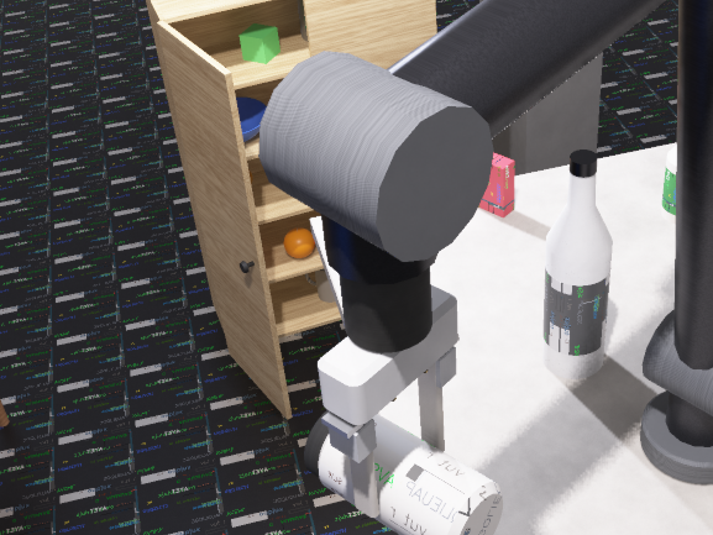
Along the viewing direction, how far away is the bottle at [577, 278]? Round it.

About 1.2 m.

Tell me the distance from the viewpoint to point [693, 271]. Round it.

About 1.0 m.

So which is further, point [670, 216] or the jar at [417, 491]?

Point [670, 216].

